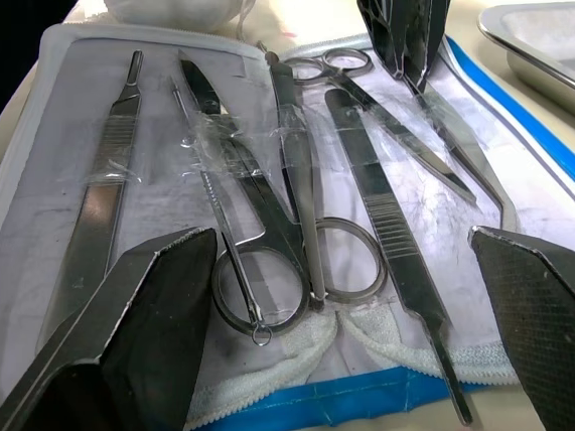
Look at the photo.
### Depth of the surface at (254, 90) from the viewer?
About 16.4 cm.

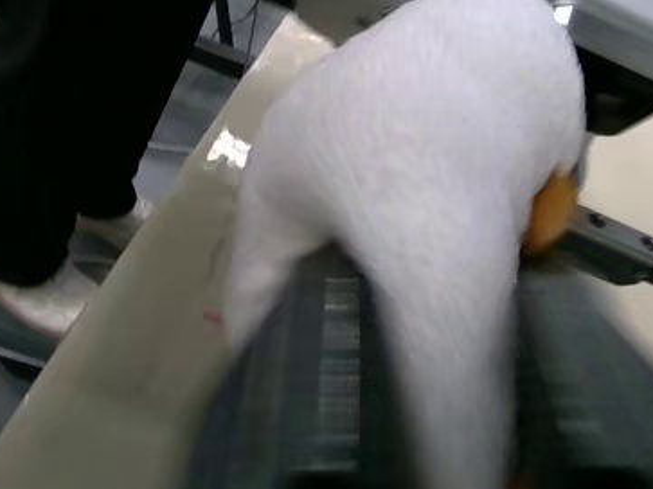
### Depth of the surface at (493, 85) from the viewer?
About 8.4 cm.

